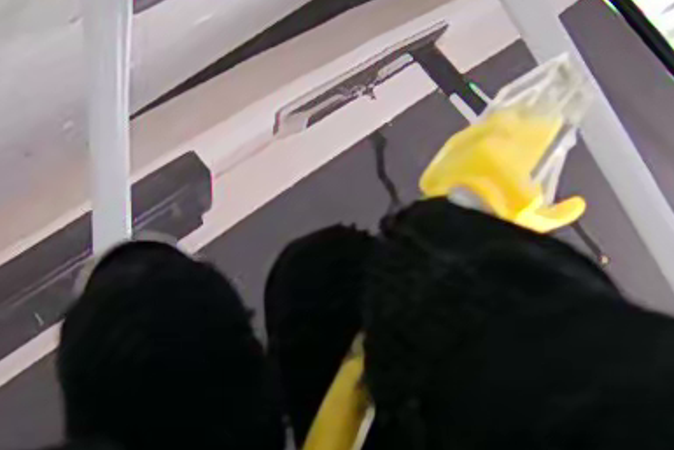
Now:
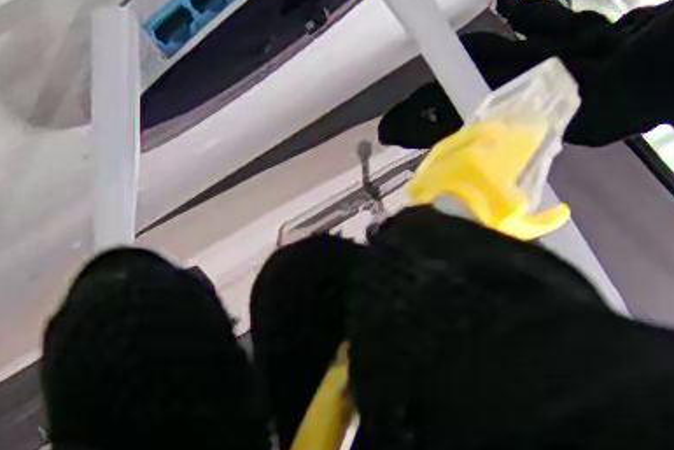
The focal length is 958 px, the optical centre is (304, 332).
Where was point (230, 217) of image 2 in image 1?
[228, 100]
